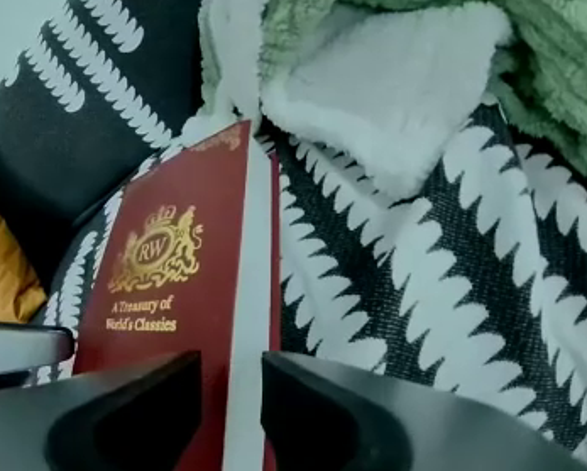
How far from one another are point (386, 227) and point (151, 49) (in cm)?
37.4

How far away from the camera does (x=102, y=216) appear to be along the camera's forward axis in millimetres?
354

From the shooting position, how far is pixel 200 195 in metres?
0.148

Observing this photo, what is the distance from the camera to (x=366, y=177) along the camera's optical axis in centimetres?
18.5

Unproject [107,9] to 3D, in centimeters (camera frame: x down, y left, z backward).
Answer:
(-31.5, 23.9, -21.6)

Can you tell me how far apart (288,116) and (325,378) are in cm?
18.6

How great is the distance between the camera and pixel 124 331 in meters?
0.131

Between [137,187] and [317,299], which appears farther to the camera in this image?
[137,187]

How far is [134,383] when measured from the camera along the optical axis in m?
0.059

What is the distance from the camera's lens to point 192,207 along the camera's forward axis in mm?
147

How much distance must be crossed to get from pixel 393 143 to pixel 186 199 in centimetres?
13.8

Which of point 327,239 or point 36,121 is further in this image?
point 36,121

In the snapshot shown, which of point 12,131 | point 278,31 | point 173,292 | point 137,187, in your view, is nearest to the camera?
point 173,292

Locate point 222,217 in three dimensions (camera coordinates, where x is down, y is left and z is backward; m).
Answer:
(-0.010, 0.039, -0.138)

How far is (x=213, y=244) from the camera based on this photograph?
0.434ft

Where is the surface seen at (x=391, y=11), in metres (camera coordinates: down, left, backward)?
(-0.151, -0.076, -0.142)

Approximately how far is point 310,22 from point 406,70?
7.2 cm

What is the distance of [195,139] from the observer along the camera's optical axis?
0.276 metres

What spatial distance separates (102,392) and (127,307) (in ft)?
0.333

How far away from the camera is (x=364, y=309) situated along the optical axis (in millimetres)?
146

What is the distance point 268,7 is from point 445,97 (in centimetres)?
13.2

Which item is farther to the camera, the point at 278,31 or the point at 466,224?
the point at 278,31

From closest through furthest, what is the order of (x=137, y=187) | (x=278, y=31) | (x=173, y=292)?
(x=173, y=292) → (x=278, y=31) → (x=137, y=187)
